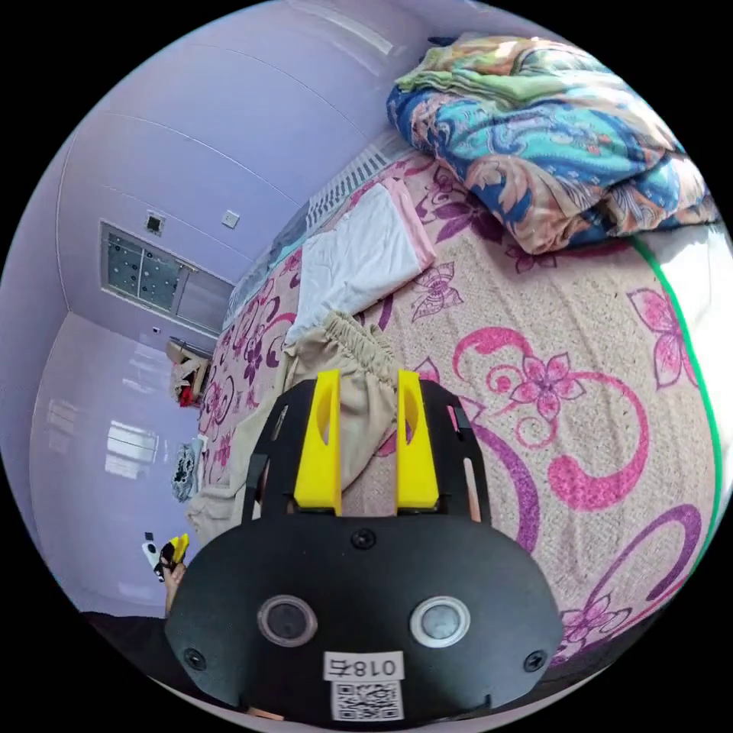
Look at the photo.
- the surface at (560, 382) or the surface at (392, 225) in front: The surface at (560, 382).
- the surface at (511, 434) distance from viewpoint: 13.7 centimetres.
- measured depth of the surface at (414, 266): 22.5 centimetres.
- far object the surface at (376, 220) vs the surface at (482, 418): The surface at (376, 220).
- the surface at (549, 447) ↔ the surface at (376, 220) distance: 37.9 centimetres.
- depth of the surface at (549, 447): 11.6 centimetres.
